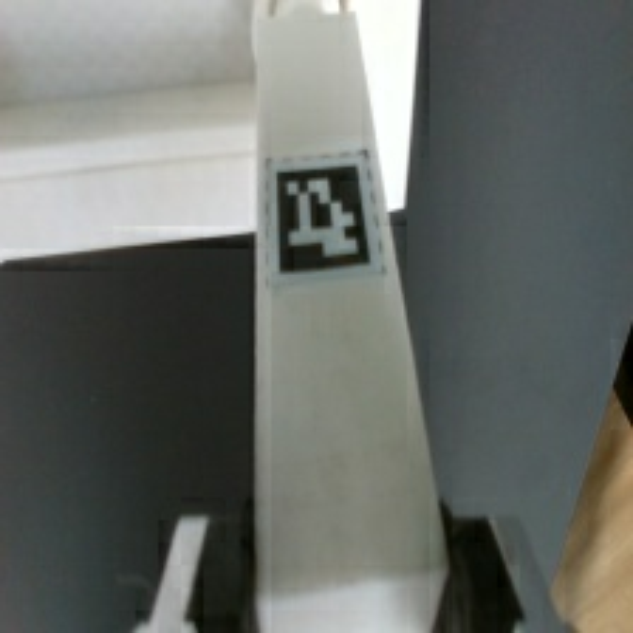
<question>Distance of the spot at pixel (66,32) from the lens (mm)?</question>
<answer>Approximately 185 millimetres</answer>
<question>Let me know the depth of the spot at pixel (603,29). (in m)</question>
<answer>Approximately 0.21 metres</answer>
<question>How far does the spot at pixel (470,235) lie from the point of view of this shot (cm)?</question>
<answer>Approximately 24 centimetres</answer>
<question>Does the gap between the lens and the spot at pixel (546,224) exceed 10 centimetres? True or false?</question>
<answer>True</answer>
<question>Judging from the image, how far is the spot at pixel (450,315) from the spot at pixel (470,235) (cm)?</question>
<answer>Approximately 3 centimetres</answer>
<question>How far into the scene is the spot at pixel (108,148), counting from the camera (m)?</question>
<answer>Approximately 0.18 metres</answer>
